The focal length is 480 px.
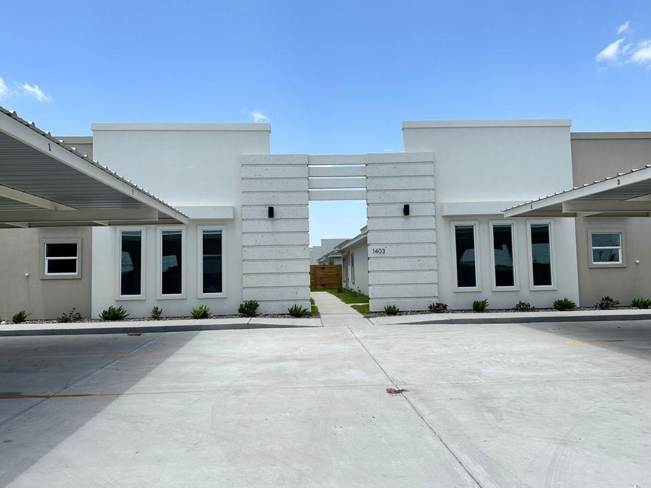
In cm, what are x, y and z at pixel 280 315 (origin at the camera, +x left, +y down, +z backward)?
(143, 229, -1518)

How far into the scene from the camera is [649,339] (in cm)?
1026

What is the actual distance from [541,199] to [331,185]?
21.0ft

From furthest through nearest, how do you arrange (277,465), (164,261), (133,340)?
(164,261) → (133,340) → (277,465)

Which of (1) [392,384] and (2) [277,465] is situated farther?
(1) [392,384]

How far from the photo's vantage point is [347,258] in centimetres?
3386

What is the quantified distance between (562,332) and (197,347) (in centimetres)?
847

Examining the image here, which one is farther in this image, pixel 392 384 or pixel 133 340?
pixel 133 340

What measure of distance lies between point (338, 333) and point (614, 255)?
1069 centimetres

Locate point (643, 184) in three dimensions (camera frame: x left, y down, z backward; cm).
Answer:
(-648, -122, -978)

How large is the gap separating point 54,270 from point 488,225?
1421 centimetres

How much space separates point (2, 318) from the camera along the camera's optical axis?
585 inches

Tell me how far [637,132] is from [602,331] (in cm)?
886

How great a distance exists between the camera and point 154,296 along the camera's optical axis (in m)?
15.0

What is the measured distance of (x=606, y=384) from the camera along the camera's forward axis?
21.4 ft

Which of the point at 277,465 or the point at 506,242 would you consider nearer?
the point at 277,465

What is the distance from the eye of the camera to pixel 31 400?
20.1ft

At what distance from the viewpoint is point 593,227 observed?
640 inches

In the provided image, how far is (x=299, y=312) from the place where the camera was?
49.0 ft

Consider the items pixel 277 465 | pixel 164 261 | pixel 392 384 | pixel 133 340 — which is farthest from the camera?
pixel 164 261

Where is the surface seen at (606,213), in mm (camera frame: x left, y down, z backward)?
(-7593, -822, -12973)

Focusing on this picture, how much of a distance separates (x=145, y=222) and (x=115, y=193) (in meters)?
3.21

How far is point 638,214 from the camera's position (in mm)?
13195
